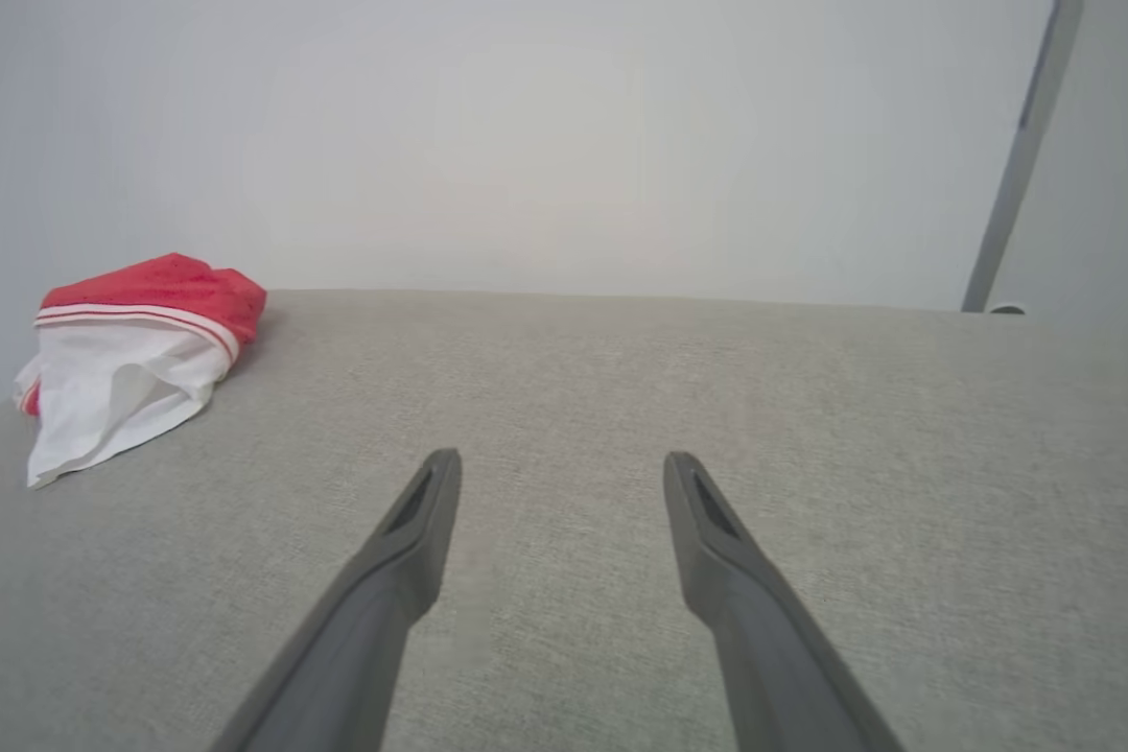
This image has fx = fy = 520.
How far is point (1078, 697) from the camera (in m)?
0.15
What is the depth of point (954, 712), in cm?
15.5
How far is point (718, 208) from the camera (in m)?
0.57
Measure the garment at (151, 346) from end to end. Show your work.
True size ≈ 20.7 cm
Edge pixels: (16, 400), (266, 301)
Size in pixels = sqrt((266 - 16)^2 + (400 - 301)^2) = 269 px
